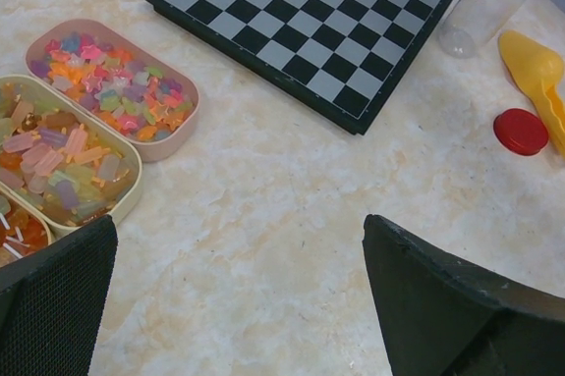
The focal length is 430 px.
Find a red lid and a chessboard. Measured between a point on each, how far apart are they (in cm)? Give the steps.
Red lid: pixel (520, 131), depth ≈ 52.1 cm
Chessboard: pixel (320, 14), depth ≈ 55.8 cm
Offset in the image plane ≈ 28.7 cm
Depth offset = 55.8 - 52.1 = 3.7 cm
Total distance = sqrt(offset in the image plane^2 + depth offset^2) = sqrt(28.7^2 + 3.7^2) = 28.9 cm
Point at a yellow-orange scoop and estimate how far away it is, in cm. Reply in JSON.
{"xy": [535, 63], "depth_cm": 55.4}
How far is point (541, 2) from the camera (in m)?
0.68
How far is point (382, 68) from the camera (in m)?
0.53
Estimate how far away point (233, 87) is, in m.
0.51
